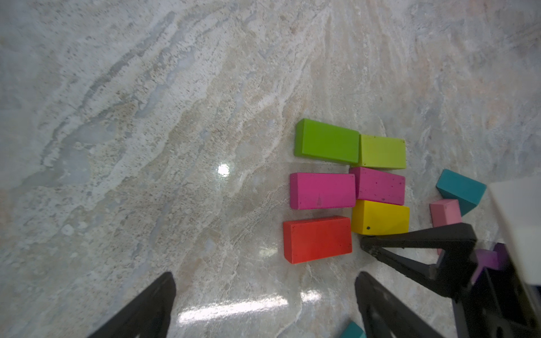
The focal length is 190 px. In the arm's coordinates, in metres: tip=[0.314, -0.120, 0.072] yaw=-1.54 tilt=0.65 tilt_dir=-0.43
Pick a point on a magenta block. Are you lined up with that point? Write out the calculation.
Magenta block: at (378, 186)
Spot straight below the gripper: (242, 247)
Offset right in the image ≈ 0.131 m
Offset up in the image ≈ 0.047 m
Image right, in the arm's axes = (cos(yaw), sin(yaw)) = (cos(-1.54), sin(-1.54)) = (0.031, -1.000)
Image up, in the arm's axes = (-sin(yaw), cos(yaw)) = (1.000, 0.031)
Move = offset right * image right + offset up * image up = 0.131 * (0.031, -1.000) + 0.047 * (1.000, 0.031) = (0.051, -0.130) m
Target = tip + move = (0.314, -0.120) + (0.051, -0.130) = (0.365, -0.250) m
Length of the move = sqrt(0.051^2 + (-0.130)^2) = 0.140 m
Lined up (within 0.02 m)? 0.140 >= 0.02, so no
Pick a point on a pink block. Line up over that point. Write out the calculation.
Pink block: at (316, 190)
Spot straight below the gripper: (242, 247)
Offset right in the image ≈ 0.060 m
Offset up in the image ≈ 0.042 m
Image right, in the arm's axes = (cos(yaw), sin(yaw)) = (cos(-1.54), sin(-1.54)) = (0.031, -1.000)
Image up, in the arm's axes = (-sin(yaw), cos(yaw)) = (1.000, 0.031)
Move = offset right * image right + offset up * image up = 0.060 * (0.031, -1.000) + 0.042 * (1.000, 0.031) = (0.044, -0.059) m
Target = tip + move = (0.314, -0.120) + (0.044, -0.059) = (0.358, -0.179) m
Length of the move = sqrt(0.044^2 + (-0.059)^2) = 0.074 m
Lined up to begin with (within 0.02 m)? 0.074 >= 0.02, so no
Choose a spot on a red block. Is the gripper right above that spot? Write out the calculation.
Red block: at (316, 238)
Spot straight below the gripper: (242, 247)
Offset right in the image ≈ 0.060 m
Offset up in the image ≈ 0.005 m
Image right, in the arm's axes = (cos(yaw), sin(yaw)) = (cos(-1.54), sin(-1.54)) = (0.031, -1.000)
Image up, in the arm's axes = (-sin(yaw), cos(yaw)) = (1.000, 0.031)
Move = offset right * image right + offset up * image up = 0.060 * (0.031, -1.000) + 0.005 * (1.000, 0.031) = (0.007, -0.060) m
Target = tip + move = (0.314, -0.120) + (0.007, -0.060) = (0.321, -0.180) m
Length of the move = sqrt(0.007^2 + (-0.060)^2) = 0.060 m
Lined up (within 0.02 m)? 0.060 >= 0.02, so no
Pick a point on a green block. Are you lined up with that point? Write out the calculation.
Green block: at (327, 142)
Spot straight below the gripper: (242, 247)
Offset right in the image ≈ 0.072 m
Offset up in the image ≈ 0.083 m
Image right, in the arm's axes = (cos(yaw), sin(yaw)) = (cos(-1.54), sin(-1.54)) = (0.031, -1.000)
Image up, in the arm's axes = (-sin(yaw), cos(yaw)) = (1.000, 0.031)
Move = offset right * image right + offset up * image up = 0.072 * (0.031, -1.000) + 0.083 * (1.000, 0.031) = (0.085, -0.069) m
Target = tip + move = (0.314, -0.120) + (0.085, -0.069) = (0.399, -0.189) m
Length of the move = sqrt(0.085^2 + (-0.069)^2) = 0.109 m
Lined up (within 0.02 m)? 0.109 >= 0.02, so no
